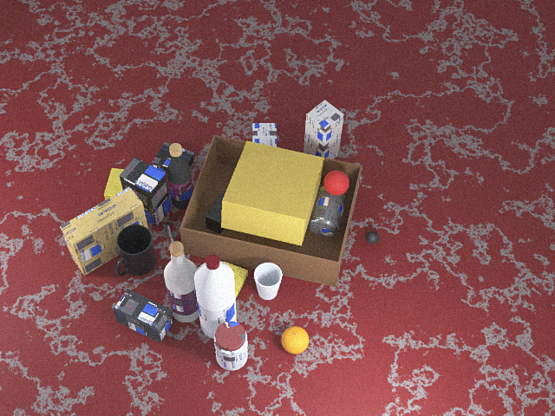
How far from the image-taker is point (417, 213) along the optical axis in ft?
7.121

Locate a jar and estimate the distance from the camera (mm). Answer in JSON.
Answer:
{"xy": [326, 213], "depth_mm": 2067}

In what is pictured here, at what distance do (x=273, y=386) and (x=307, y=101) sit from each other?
87.1 centimetres

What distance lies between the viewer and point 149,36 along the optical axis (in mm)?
2501

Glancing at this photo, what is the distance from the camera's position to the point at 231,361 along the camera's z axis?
187.0cm

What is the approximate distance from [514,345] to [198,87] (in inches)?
44.91

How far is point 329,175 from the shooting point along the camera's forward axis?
2.063m

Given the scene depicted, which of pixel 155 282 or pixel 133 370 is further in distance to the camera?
pixel 155 282

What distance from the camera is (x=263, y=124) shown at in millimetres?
2286

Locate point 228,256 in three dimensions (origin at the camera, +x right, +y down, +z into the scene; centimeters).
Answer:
(-12.3, 12.3, 205.0)

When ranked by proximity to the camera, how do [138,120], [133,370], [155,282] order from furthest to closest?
[138,120] → [155,282] → [133,370]

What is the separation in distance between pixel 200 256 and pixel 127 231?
196 mm

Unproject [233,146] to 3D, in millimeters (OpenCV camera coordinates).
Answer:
(-116, -163, 2164)

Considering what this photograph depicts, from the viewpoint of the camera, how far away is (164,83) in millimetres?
2400

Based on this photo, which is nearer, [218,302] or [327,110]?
[218,302]

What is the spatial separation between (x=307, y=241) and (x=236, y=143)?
320mm

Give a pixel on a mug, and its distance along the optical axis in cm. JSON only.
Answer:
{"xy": [135, 243], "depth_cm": 208.1}

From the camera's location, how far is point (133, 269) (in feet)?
6.642

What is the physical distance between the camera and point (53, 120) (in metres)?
2.318
